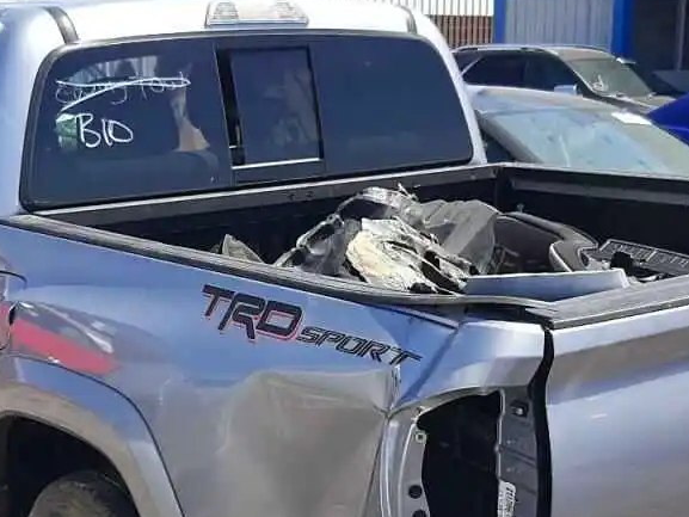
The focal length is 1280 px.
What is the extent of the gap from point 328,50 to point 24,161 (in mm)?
1167

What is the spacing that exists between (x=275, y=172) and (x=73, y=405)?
1.36 meters

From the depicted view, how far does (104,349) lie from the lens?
2.92m

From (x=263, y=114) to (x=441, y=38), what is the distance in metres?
0.97

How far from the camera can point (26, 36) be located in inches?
146

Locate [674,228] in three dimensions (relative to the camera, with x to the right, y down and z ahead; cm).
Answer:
(109, -10, 423)

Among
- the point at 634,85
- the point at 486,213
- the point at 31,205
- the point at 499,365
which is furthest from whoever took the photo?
the point at 634,85

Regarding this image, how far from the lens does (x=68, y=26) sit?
3770 mm

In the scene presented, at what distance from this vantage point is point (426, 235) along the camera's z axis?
12.9ft

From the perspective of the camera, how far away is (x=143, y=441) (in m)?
2.75

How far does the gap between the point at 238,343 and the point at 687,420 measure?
88cm

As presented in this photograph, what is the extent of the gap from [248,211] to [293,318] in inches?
66.2

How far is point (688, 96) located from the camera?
33.6ft

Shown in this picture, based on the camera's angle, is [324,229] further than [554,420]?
Yes

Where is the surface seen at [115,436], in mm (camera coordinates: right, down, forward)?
(-511, 397, 2831)

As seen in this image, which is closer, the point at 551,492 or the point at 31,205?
the point at 551,492

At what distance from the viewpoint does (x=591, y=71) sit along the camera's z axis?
13919 mm

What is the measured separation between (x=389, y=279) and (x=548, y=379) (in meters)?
1.22

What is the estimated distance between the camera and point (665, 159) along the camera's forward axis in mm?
7633

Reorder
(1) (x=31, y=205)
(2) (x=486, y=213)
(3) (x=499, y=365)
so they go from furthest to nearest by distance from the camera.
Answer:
(2) (x=486, y=213) > (1) (x=31, y=205) > (3) (x=499, y=365)

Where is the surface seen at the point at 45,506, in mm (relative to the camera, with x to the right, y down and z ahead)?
(-745, 620, 3159)

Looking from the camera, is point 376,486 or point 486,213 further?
point 486,213

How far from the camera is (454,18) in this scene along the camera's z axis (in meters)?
27.9
